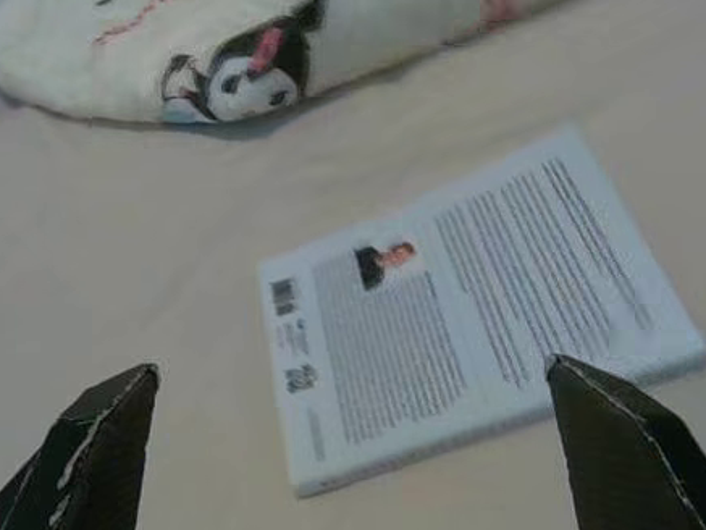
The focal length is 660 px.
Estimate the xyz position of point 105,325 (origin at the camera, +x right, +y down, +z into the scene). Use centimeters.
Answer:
(-18.2, 4.5, 47.7)

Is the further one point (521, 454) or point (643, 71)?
point (643, 71)

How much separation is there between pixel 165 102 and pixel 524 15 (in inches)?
12.41

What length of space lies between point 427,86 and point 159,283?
25.4 cm

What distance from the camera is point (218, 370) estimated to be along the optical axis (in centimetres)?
40.7

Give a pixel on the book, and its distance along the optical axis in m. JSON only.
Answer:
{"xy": [469, 311], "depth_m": 0.344}

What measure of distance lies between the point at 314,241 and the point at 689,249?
222 mm

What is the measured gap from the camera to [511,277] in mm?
346

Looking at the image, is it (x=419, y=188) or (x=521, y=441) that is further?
(x=419, y=188)

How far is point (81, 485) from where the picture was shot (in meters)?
0.075

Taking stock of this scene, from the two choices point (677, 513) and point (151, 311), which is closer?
point (677, 513)

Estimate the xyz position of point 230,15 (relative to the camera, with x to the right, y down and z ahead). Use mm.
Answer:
(-114, -232, 613)

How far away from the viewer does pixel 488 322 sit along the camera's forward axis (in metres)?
0.337

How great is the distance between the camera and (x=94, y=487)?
7.9cm

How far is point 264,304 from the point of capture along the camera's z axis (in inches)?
15.61

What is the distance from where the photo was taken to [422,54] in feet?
1.804

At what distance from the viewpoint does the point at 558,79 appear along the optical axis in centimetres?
46.3

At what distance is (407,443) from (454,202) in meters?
0.142
